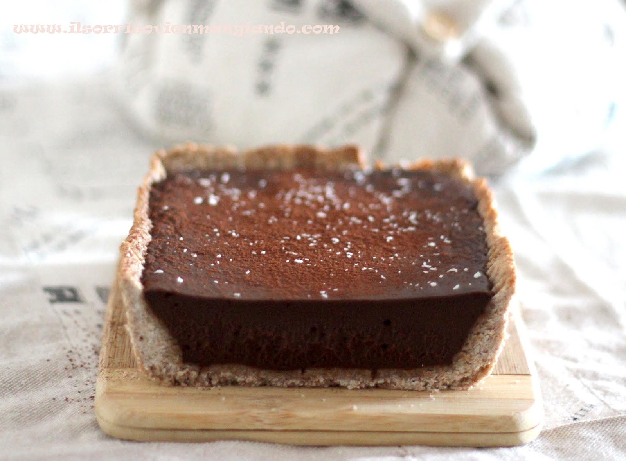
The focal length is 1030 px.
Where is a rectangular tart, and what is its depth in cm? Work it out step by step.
Position in the image: (313, 272)
Edge pixels: (122, 259), (513, 284)
Span in pixels = sqrt((513 - 122)^2 + (284 - 259)^2) = 392 px
Real span ≈ 12.1 cm
Depth = focal length * real span / span in pixels = 1030 * 12.1 / 392 = 31.8 cm
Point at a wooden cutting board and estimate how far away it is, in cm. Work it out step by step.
Position in the image: (314, 405)
Edge pixels: (98, 399), (540, 415)
Span in pixels = sqrt((540 - 98)^2 + (415 - 399)^2) = 442 px
Real span ≈ 13.1 cm
Depth = focal length * real span / span in pixels = 1030 * 13.1 / 442 = 30.5 cm
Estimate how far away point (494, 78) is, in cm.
43.9
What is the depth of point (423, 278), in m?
0.312
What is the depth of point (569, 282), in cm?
38.8
